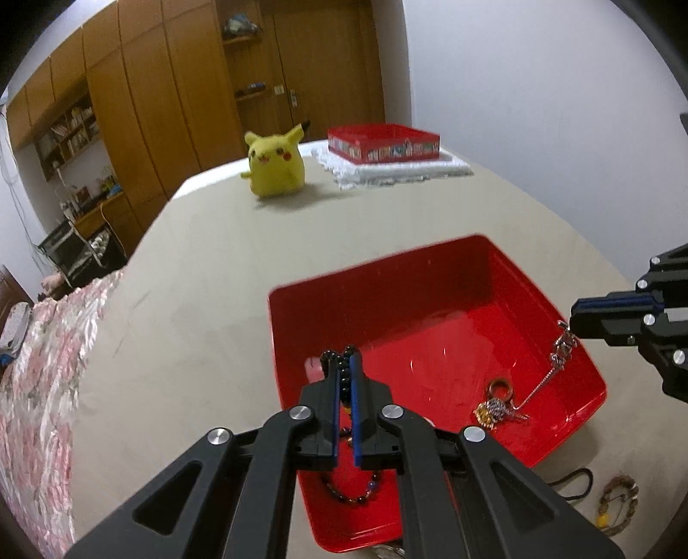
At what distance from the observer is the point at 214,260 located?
0.411 m

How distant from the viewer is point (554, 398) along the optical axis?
188 mm

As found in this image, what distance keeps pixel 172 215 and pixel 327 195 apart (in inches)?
17.88

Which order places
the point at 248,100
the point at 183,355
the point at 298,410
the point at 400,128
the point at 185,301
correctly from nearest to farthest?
the point at 298,410 < the point at 183,355 < the point at 185,301 < the point at 400,128 < the point at 248,100

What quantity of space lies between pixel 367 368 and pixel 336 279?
3.64 inches

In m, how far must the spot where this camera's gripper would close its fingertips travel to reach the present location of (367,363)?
0.131

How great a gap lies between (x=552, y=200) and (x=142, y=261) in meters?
1.468

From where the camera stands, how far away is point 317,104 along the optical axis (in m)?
2.011

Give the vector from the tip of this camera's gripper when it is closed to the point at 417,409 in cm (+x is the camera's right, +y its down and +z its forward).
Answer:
(6.7, 7.1, 8.4)

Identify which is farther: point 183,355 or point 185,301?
point 185,301

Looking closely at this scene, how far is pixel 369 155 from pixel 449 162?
0.214 meters

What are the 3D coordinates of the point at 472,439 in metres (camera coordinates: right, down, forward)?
(0.037, 0.042, 0.061)

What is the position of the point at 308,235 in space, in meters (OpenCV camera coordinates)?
(-0.058, -0.094, 0.426)

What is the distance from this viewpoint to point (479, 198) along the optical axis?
1.575 feet

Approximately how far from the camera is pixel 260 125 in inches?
68.71

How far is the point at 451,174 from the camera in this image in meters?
0.570

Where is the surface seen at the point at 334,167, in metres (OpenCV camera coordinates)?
(-0.022, -0.313, 0.605)

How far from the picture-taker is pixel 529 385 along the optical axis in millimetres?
207

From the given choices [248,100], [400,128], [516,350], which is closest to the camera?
[516,350]

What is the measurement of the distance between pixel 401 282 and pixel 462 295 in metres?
0.082

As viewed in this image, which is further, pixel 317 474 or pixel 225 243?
pixel 225 243

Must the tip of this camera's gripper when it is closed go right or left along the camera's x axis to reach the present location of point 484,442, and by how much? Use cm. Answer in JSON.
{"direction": "right", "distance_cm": 4.1}

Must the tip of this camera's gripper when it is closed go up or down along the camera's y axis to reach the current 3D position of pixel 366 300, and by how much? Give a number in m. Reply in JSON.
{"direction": "up", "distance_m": 0.026}

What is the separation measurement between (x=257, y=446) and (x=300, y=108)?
2.637 metres

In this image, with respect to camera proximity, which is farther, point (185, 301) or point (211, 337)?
point (185, 301)

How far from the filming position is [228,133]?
150.9 cm

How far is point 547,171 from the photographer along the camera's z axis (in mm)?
807
